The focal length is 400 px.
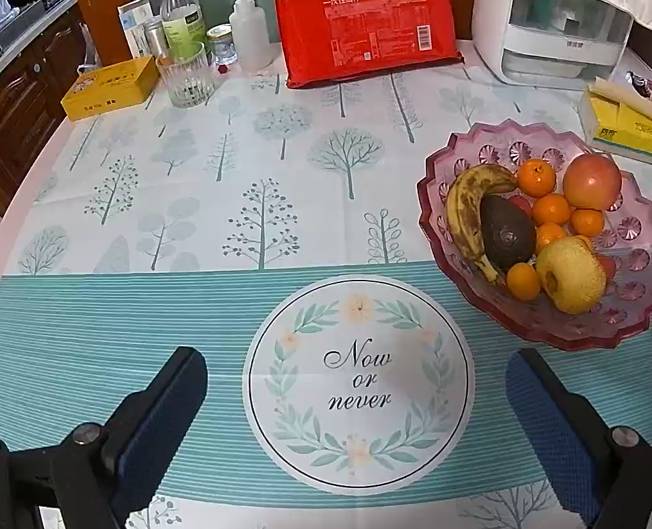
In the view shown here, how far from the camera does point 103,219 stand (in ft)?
1.516

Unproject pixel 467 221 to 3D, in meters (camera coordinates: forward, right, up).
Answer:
(0.337, 0.127, 0.038)

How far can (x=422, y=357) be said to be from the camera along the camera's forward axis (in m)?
0.338

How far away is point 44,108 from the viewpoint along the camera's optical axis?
126.5cm

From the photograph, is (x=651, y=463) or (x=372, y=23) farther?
(x=372, y=23)

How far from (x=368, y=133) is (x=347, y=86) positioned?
0.124 m

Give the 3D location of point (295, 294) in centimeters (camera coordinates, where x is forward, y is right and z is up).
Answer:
(38.3, -3.0, -3.0)

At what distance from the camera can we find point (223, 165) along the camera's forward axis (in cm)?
49.2

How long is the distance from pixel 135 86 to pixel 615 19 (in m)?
0.820

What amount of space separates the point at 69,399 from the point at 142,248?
0.196 meters

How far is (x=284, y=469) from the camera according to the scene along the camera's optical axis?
0.972 feet

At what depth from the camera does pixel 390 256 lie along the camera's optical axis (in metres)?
0.399

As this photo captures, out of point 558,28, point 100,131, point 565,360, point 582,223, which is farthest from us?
point 100,131

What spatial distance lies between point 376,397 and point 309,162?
294 mm

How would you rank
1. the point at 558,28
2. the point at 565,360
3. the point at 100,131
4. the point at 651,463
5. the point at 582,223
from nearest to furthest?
1. the point at 651,463
2. the point at 565,360
3. the point at 582,223
4. the point at 558,28
5. the point at 100,131

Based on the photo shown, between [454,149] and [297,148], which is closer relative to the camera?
[454,149]

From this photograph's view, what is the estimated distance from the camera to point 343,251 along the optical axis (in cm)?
40.7

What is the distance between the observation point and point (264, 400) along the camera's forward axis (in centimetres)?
33.0

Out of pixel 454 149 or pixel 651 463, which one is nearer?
pixel 651 463

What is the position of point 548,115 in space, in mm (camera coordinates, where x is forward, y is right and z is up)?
(507, 342, 227)

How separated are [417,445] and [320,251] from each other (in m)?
0.214

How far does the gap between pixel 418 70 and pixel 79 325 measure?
61.6 centimetres

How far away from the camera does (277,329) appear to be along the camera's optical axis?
366 millimetres
